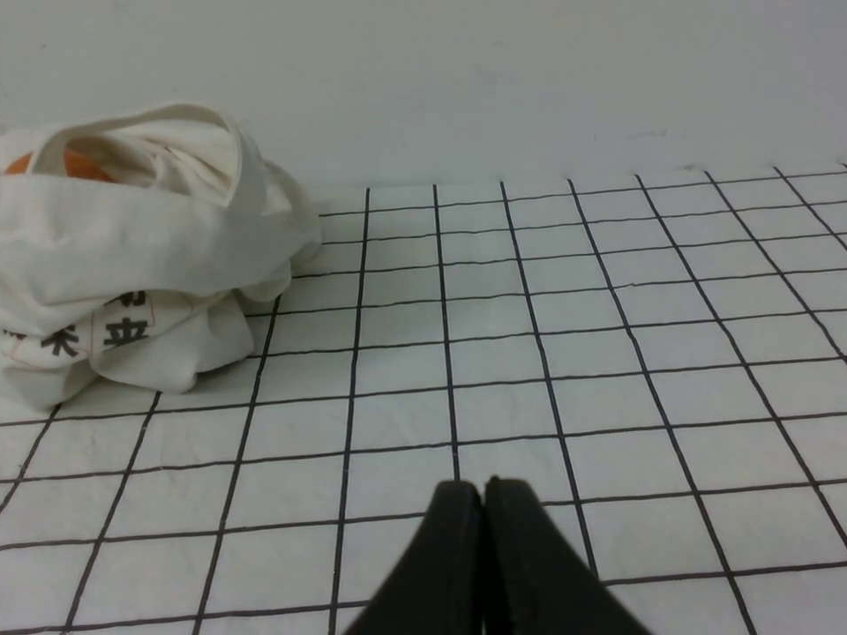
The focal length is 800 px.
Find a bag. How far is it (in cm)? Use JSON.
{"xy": [87, 257], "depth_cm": 32.2}
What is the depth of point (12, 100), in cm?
50.6
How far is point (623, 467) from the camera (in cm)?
33.9
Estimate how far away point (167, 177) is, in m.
0.369
